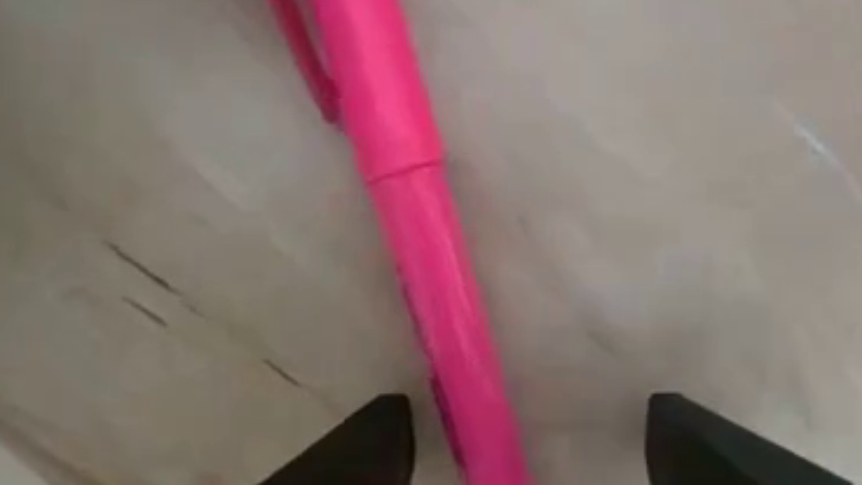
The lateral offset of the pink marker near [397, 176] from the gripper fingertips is 2 centimetres to the left.
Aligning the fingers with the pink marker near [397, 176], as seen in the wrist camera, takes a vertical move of 4 centimetres up.
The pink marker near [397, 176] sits 9 centimetres from the camera.
